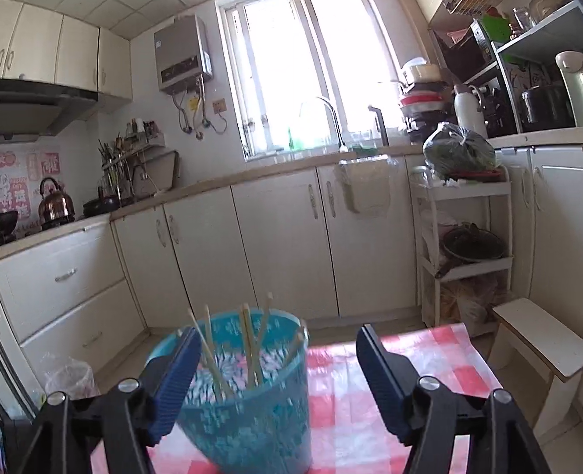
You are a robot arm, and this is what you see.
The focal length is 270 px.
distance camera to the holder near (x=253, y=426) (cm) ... 15
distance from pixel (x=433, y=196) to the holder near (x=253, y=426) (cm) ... 85
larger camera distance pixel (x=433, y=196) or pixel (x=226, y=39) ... pixel (x=226, y=39)
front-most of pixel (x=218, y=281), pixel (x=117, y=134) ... pixel (x=218, y=281)
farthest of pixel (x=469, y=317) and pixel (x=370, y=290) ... pixel (x=370, y=290)
